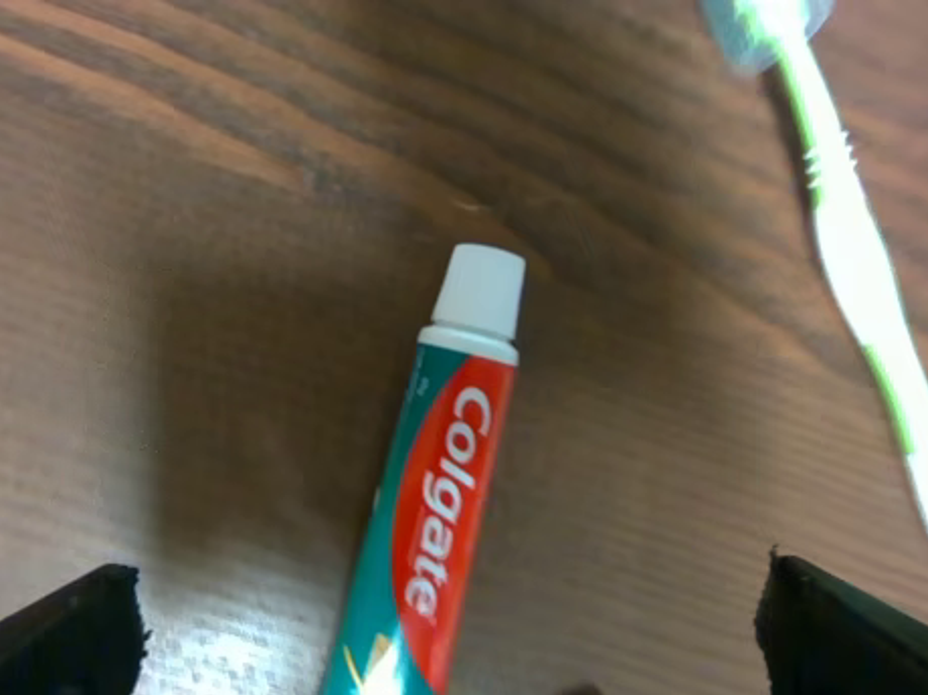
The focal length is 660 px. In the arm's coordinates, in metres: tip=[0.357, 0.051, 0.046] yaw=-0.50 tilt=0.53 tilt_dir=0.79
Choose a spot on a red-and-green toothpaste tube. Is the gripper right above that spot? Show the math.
Red-and-green toothpaste tube: pixel (389, 659)
Where the gripper would land: (402, 543)
Offset right in the image ≈ -0.002 m
Offset up in the image ≈ -0.024 m
Image right, in the arm's axes = (cos(yaw), sin(yaw)) = (cos(-0.50), sin(-0.50)) = (0.878, -0.479)
Image up, in the arm's axes = (-sin(yaw), cos(yaw)) = (0.479, 0.878)
Move = offset right · image right + offset up · image up = -0.002 · (0.878, -0.479) + (-0.024) · (0.479, 0.878) = (-0.013, -0.020) m
Target = tip + move = (0.357, 0.051) + (-0.013, -0.020) = (0.344, 0.031) m
Distance to move = √((-0.013)² + (-0.020)²) = 0.024 m
Lined up (within 0.02 m)? 0.024 ≥ 0.02, so no
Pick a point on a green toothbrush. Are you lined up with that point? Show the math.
Green toothbrush: pixel (771, 41)
Where the gripper would land: (402, 543)
Offset right in the image ≈ 0.082 m
Offset up in the image ≈ 0.111 m
Image right, in the arm's axes = (cos(yaw), sin(yaw)) = (cos(-0.50), sin(-0.50)) = (0.878, -0.479)
Image up, in the arm's axes = (-sin(yaw), cos(yaw)) = (0.479, 0.878)
Move = offset right · image right + offset up · image up = 0.082 · (0.878, -0.479) + 0.111 · (0.479, 0.878) = (0.125, 0.058) m
Target = tip + move = (0.357, 0.051) + (0.125, 0.058) = (0.482, 0.109) m
Distance to move = √(0.125² + 0.058²) = 0.138 m
Lined up (within 0.02 m)? 0.138 ≥ 0.02, so no
